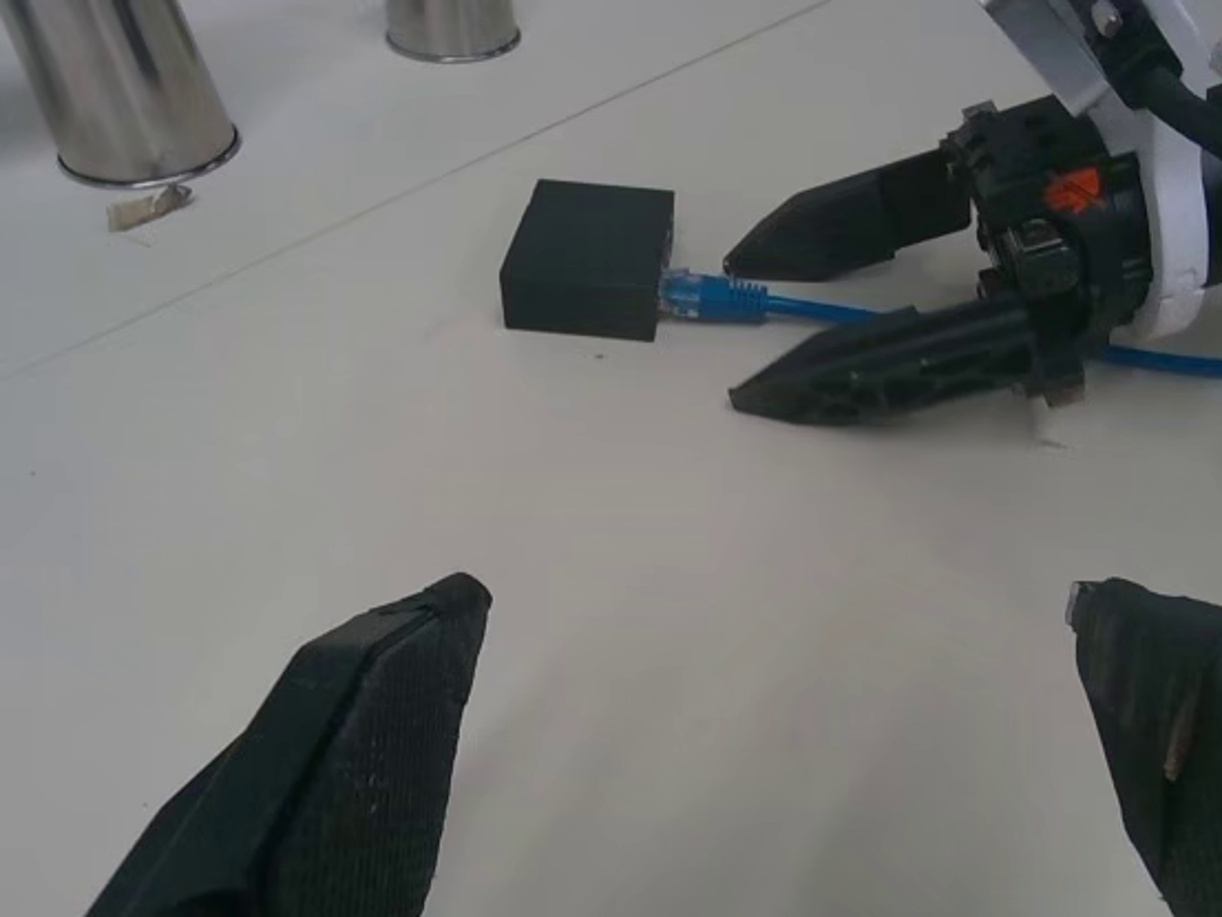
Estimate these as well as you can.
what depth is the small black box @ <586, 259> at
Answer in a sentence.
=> I'd say 10.0 inches.
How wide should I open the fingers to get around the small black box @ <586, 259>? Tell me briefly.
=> 1.8 inches
